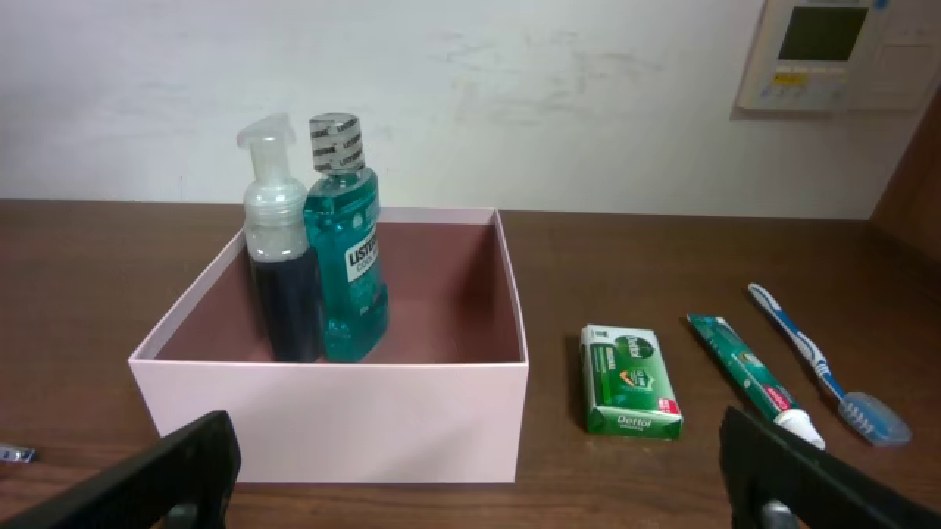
(1) width check, the green packet vs 9 centimeters: is it wider
(Y/N)
Solution: N.
(2) Measure the straight-line distance from the toothbrush seen at [868, 413] to the green packet seen at [628, 390]. Use cm. Leave out the unit.
Solution: 16.2
